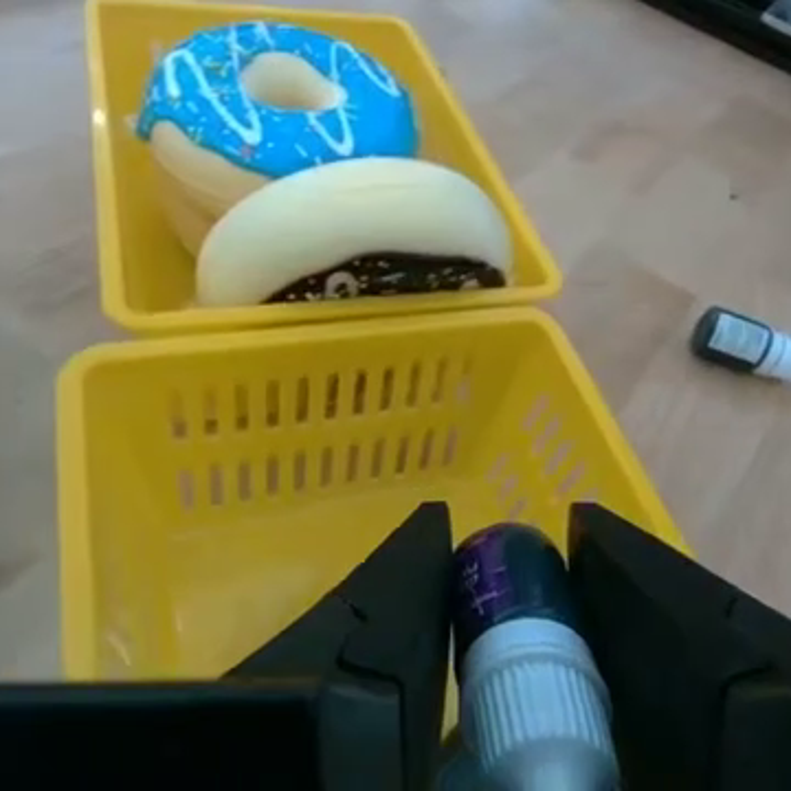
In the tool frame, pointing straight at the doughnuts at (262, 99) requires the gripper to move up.
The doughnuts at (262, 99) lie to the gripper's left.
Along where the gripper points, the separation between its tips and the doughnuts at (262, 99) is 0.13 metres.
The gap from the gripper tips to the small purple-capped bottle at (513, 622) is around 0.03 metres.
